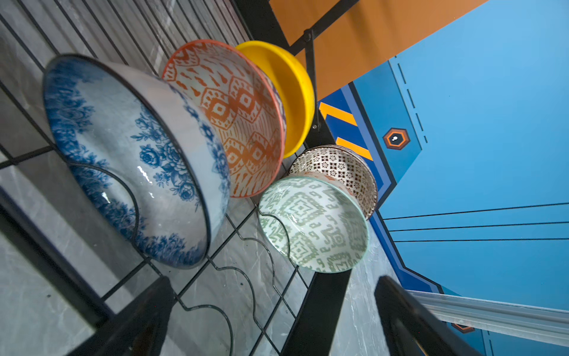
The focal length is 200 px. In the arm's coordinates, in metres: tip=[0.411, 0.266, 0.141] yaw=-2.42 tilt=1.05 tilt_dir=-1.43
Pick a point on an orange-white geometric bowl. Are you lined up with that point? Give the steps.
Orange-white geometric bowl: pixel (234, 117)
Where the gripper would land if lowered straight down: (182, 270)
Error right in the image ≈ 0.017 m
Error up in the image ≈ 0.134 m
Image right, in the arm's axes = (cos(yaw), sin(yaw)) = (cos(-2.42), sin(-2.42)) = (-0.751, -0.661)
Image up, in the arm's axes = (-sin(yaw), cos(yaw)) = (0.661, -0.751)
Move = error right × image right + error up × image up = 0.017 × (-0.751, -0.661) + 0.134 × (0.661, -0.751) = (0.076, -0.112) m
Target = tip + move = (0.411, 0.266) + (0.076, -0.112) = (0.487, 0.154) m
Distance to move = √(0.076² + (-0.112)²) = 0.135 m
Lined up (within 0.02 m)? 0.135 ≥ 0.02, so no
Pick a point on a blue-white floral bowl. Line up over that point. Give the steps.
Blue-white floral bowl: pixel (132, 160)
Where the gripper would land if lowered straight down: (182, 270)
Error right in the image ≈ -0.055 m
Error up in the image ≈ 0.077 m
Image right, in the arm's axes = (cos(yaw), sin(yaw)) = (cos(-2.42), sin(-2.42)) = (-0.751, -0.661)
Image up, in the arm's axes = (-sin(yaw), cos(yaw)) = (0.661, -0.751)
Move = error right × image right + error up × image up = -0.055 × (-0.751, -0.661) + 0.077 × (0.661, -0.751) = (0.092, -0.021) m
Target = tip + move = (0.411, 0.266) + (0.092, -0.021) = (0.503, 0.245) m
Distance to move = √(0.092² + (-0.021)²) = 0.094 m
Already lined up (within 0.02 m)? 0.094 ≥ 0.02, so no
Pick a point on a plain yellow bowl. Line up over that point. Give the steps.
Plain yellow bowl: pixel (295, 89)
Where the gripper would land if lowered straight down: (182, 270)
Error right in the image ≈ 0.041 m
Error up in the image ≈ 0.141 m
Image right, in the arm's axes = (cos(yaw), sin(yaw)) = (cos(-2.42), sin(-2.42)) = (-0.751, -0.661)
Image up, in the arm's axes = (-sin(yaw), cos(yaw)) = (0.661, -0.751)
Move = error right × image right + error up × image up = 0.041 × (-0.751, -0.661) + 0.141 × (0.661, -0.751) = (0.062, -0.133) m
Target = tip + move = (0.411, 0.266) + (0.062, -0.133) = (0.473, 0.133) m
Distance to move = √(0.062² + (-0.133)²) = 0.147 m
Already lined up (within 0.02 m)? 0.147 ≥ 0.02, so no
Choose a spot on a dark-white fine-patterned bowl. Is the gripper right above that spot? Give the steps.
Dark-white fine-patterned bowl: pixel (341, 166)
Where the gripper would land if lowered straight down: (182, 270)
Error right in the image ≈ 0.140 m
Error up in the image ≈ 0.103 m
Image right, in the arm's axes = (cos(yaw), sin(yaw)) = (cos(-2.42), sin(-2.42)) = (-0.751, -0.661)
Image up, in the arm's axes = (-sin(yaw), cos(yaw)) = (0.661, -0.751)
Move = error right × image right + error up × image up = 0.140 × (-0.751, -0.661) + 0.103 × (0.661, -0.751) = (-0.037, -0.170) m
Target = tip + move = (0.411, 0.266) + (-0.037, -0.170) = (0.374, 0.096) m
Distance to move = √((-0.037)² + (-0.170)²) = 0.174 m
Lined up (within 0.02 m)? 0.174 ≥ 0.02, so no
